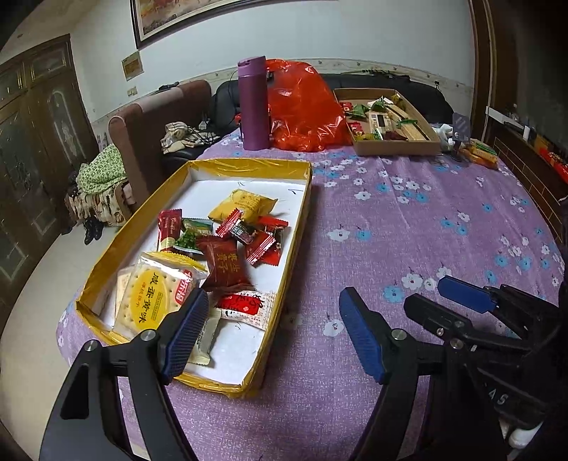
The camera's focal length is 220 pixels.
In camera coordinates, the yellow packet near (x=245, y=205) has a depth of 0.263m.
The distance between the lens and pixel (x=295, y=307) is 0.196m.
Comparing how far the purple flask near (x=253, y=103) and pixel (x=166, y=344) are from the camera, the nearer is pixel (x=166, y=344).
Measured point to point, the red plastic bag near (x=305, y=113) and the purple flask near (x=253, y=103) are 0.111m apart.
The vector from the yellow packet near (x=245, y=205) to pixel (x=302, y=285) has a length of 0.118m.
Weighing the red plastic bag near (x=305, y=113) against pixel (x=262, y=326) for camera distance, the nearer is pixel (x=262, y=326).
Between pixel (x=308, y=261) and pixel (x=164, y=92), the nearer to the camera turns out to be pixel (x=308, y=261).
